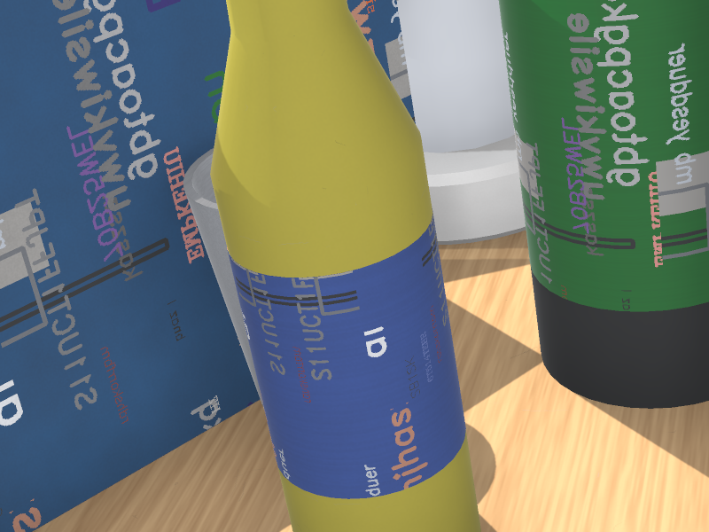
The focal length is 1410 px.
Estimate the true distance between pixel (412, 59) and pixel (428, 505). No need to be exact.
Around 26 centimetres.
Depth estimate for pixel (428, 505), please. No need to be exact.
It's roughly 42 centimetres from the lens.
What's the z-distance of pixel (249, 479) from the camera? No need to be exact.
50 centimetres, roughly.
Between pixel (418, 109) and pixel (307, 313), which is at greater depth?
Pixel (418, 109) is the more distant one.
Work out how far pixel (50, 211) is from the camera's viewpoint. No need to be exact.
46 centimetres.
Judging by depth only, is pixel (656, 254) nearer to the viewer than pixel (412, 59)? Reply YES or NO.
YES
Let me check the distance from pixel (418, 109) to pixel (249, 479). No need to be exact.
It's about 21 centimetres.
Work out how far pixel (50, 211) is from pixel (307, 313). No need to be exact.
Straight line: 12 centimetres.
